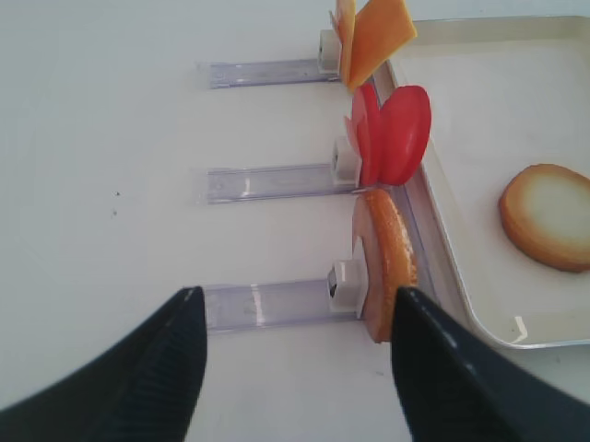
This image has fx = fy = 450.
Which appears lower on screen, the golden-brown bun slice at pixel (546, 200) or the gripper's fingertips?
The gripper's fingertips
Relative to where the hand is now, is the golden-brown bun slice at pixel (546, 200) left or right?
Right
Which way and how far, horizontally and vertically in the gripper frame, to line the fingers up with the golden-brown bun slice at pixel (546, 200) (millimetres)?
205 millimetres to the right / 65 millimetres down
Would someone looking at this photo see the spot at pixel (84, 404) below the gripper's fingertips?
Yes
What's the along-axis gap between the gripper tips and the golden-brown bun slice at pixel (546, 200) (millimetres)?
Around 240 millimetres
